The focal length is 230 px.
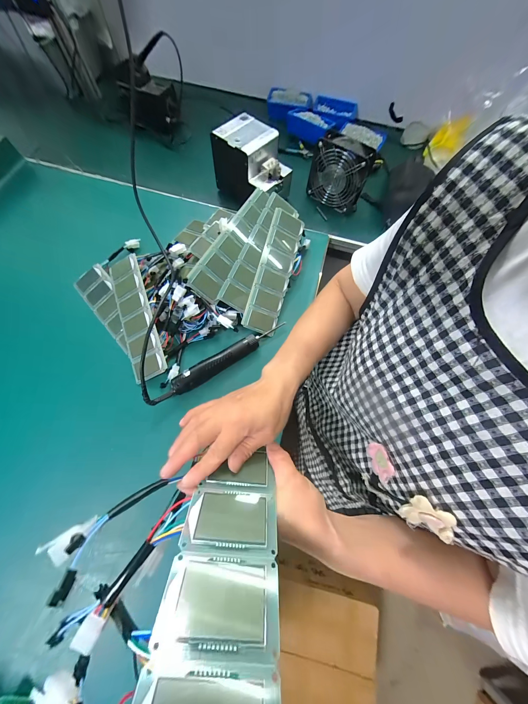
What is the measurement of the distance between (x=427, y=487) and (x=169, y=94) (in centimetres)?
109.7

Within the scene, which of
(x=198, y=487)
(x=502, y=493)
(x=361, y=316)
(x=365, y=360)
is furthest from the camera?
(x=361, y=316)

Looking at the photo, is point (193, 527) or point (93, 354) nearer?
point (193, 527)

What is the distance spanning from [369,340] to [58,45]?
1.36m

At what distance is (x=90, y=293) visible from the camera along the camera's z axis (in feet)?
1.81

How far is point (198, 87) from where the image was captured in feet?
2.93

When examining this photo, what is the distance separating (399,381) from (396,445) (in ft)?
0.20

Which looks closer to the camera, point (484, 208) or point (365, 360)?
point (484, 208)

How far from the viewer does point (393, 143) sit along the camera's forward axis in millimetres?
794

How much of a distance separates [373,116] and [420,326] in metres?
1.31

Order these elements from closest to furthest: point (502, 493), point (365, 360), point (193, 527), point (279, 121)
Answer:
point (502, 493)
point (193, 527)
point (365, 360)
point (279, 121)

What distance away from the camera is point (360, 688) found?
2.342 feet

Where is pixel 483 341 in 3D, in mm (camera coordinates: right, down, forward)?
(148, -7, 158)

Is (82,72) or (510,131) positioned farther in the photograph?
(82,72)

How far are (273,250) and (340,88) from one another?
73.7 cm

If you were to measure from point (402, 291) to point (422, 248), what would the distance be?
3.8 cm

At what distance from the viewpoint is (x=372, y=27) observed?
2.142 ft

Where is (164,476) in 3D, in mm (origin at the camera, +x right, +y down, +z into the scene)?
(-95, 119, 224)

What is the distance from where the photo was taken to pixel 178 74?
2.716 feet

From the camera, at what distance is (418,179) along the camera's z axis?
0.67m

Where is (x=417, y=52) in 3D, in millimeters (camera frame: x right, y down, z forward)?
(544, -1060, 831)

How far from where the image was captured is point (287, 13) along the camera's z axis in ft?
1.36

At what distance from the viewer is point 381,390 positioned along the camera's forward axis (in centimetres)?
23.0
